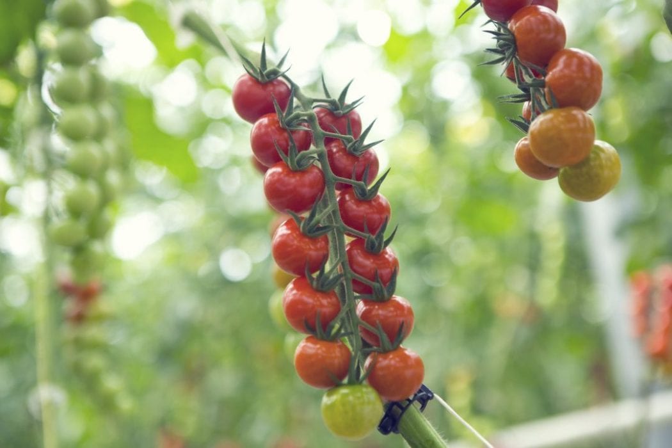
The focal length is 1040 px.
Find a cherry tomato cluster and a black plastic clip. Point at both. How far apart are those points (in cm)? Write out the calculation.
Cherry tomato cluster: pixel (320, 251), depth ≈ 48.1 cm
Black plastic clip: pixel (402, 408), depth ≈ 47.1 cm
Gap in the image plane ≈ 8.0 cm
Depth gap = 48.1 - 47.1 = 1.0 cm
Straight-line distance = √(gap in the image plane² + depth gap²) = √(8.0² + 1.0²) = 8.1 cm
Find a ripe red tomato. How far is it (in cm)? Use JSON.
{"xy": [293, 187], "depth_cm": 47.7}
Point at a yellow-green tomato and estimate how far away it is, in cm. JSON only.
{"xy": [351, 410], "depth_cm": 45.6}
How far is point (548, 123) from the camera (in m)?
0.452
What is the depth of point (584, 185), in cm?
47.0
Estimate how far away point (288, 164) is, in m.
0.481
